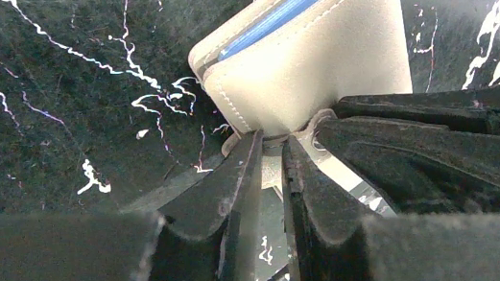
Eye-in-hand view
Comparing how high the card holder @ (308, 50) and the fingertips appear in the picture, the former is higher.
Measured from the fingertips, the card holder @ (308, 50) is 1.5 inches away.
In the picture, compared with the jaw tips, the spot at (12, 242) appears lower.
